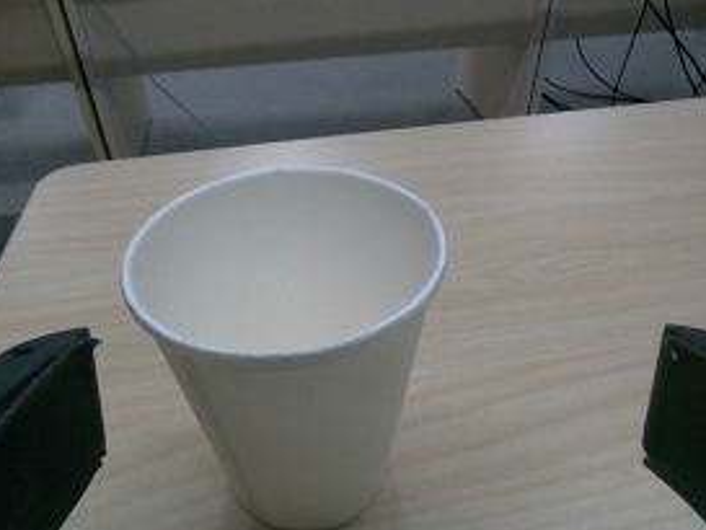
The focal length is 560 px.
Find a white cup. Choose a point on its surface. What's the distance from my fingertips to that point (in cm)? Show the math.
Where the fingertips would meet: at (375, 340), depth ~ 11.4 cm
White cup: at (285, 267), depth ~ 17.4 cm
Ahead = object depth - fingertip depth = 17.4 - 11.4 = 6.0 cm
Right of the fingertips ~ -2.3 cm
Down from the fingertips ~ -1.8 cm
Straight-line distance = sqrt(ahead**2 + right**2 + down**2) = sqrt(6.0**2 + (-2.3)**2 + (-1.8)**2) = 6.7 cm
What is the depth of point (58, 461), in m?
0.076
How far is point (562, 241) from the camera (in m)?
0.281
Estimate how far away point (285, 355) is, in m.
0.109
